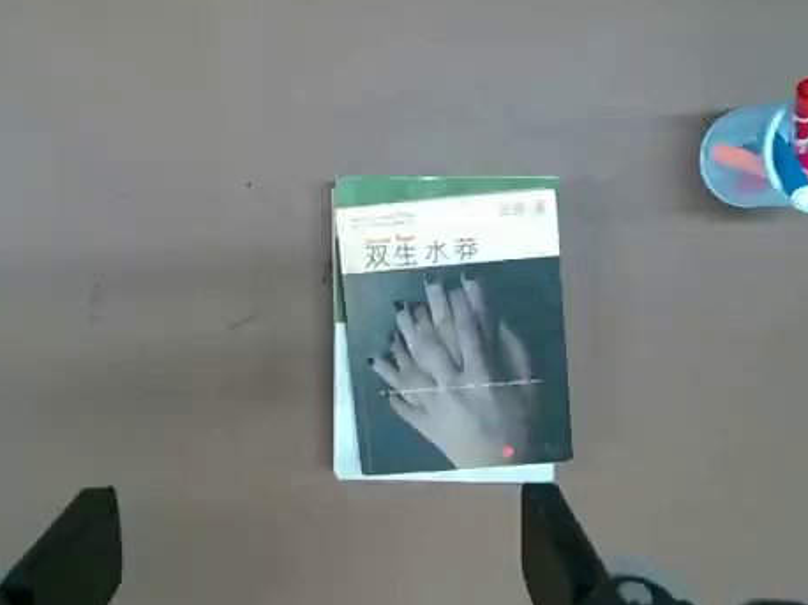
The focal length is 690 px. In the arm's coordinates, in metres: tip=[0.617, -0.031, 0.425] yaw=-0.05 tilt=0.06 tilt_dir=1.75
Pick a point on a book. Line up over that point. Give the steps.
Book: at (464, 351)
Going straight down, the gripper lands at: (361, 293)
Gap right in the image ≈ 0.078 m
Gap up in the image ≈ -0.045 m
Image right, in the arm's axes = (cos(yaw), sin(yaw)) = (cos(-0.05), sin(-0.05)) = (0.999, -0.050)
Image up, in the arm's axes = (-sin(yaw), cos(yaw)) = (0.050, 0.999)
Move = gap right × image right + gap up × image up = 0.078 × (0.999, -0.050) + (-0.045) × (0.050, 0.999) = (0.076, -0.049) m
New position = tip + move = (0.617, -0.031) + (0.076, -0.049) = (0.693, -0.080) m
Length of the move = √(0.076² + (-0.049)²) = 0.090 m
Lined up to begin with (within 0.02 m)? 0.090 ≥ 0.02, so no
